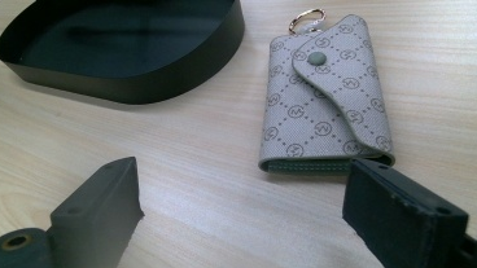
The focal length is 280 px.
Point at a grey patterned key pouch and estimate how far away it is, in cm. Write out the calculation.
Location: (325, 128)
Edge pixels: (266, 109), (379, 88)
Apparent size = √((379 − 266)² + (109 − 88)²) = 115 px
True size ≈ 6.0 cm
Distance from the camera = focal length × true size / apparent size = 280 × 6.0 / 115 = 14.6 cm
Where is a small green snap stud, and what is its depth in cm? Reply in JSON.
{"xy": [316, 57], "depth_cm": 16.3}
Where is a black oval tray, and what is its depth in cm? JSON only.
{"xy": [130, 52], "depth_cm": 27.6}
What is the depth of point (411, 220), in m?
0.067
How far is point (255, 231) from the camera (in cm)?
14.8
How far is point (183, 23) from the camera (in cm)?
27.4
